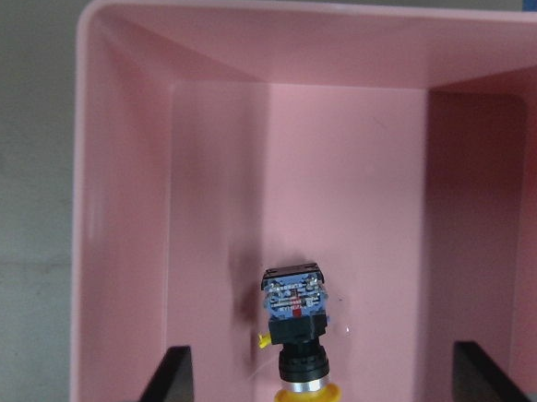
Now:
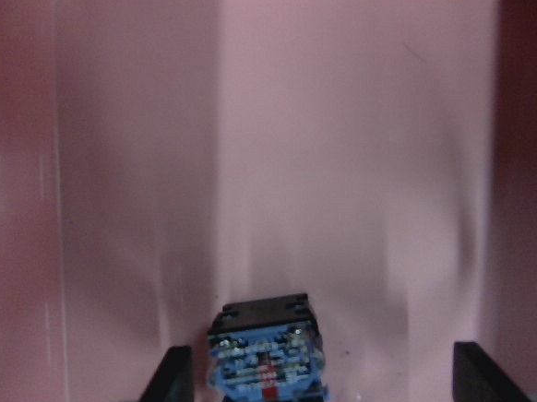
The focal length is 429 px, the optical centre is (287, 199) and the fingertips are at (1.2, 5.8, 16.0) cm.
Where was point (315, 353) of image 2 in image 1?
[323, 290]
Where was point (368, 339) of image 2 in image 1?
[352, 292]
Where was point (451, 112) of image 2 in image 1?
[401, 156]
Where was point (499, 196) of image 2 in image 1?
[428, 205]
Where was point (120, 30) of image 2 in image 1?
[210, 106]
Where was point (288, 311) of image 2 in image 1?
[307, 268]
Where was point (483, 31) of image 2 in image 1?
[419, 111]
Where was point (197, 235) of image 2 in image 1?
[251, 228]
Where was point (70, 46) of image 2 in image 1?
[181, 114]
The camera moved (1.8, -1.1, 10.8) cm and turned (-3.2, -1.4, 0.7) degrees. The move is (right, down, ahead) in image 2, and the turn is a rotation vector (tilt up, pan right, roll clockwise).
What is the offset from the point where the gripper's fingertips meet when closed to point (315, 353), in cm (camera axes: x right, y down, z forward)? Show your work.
Match in image 1: (323, 290)
Lens distortion: small
With the camera's turn undone = (323, 290) rotated by (3.2, 1.4, -0.7) degrees = (334, 265)
Shift in y = 265 - 353 = -88 px
Pixels from centre = 265 - 199 = 66 px
Depth = (focal length · move down - pixels from centre · move ahead) / shift = (429 · (-1.1) - 66 · 10.8) / (-88) = (-471.9 - 712.8) / (-88) = -1184.7 / (-88) = 13.5 cm
Right of the camera = (x - centre x) · depth / focal length = (315 - 287) · 13.5 / 429 = 0.9 cm
Down from the camera = (y - centre y) · depth / focal length = (353 - 199) · 13.5 / 429 = 4.8 cm
From the fingertips = (right, down, depth) - fingertips = (0.9, 4.8, 13.5) - (1.2, 5.8, 16.0) = (-0.3, -1.0, -2.5) cm
Between the fingers? maybe
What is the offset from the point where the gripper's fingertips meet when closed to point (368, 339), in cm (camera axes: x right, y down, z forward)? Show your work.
Match in image 1: (352, 292)
Lens distortion: small
With the camera's turn undone = (352, 292) rotated by (3.2, 1.4, -0.7) degrees = (363, 267)
Shift in y = 267 - 339 = -72 px
Pixels from centre = 267 - 199 = 68 px
Depth = (focal length · move down - pixels from centre · move ahead) / shift = (429 · (-1.1) - 68 · 10.8) / (-72) = (-471.9 - 734.4) / (-72) = -1206.3 / (-72) = 16.8 cm
Right of the camera = (x - centre x) · depth / focal length = (368 - 287) · 16.8 / 429 = 3.2 cm
Down from the camera = (y - centre y) · depth / focal length = (339 - 199) · 16.8 / 429 = 5.5 cm
From the fingertips = (right, down, depth) - fingertips = (3.2, 5.5, 16.8) - (1.2, 5.8, 16.0) = (2.0, -0.3, 0.8) cm
Between the fingers? maybe
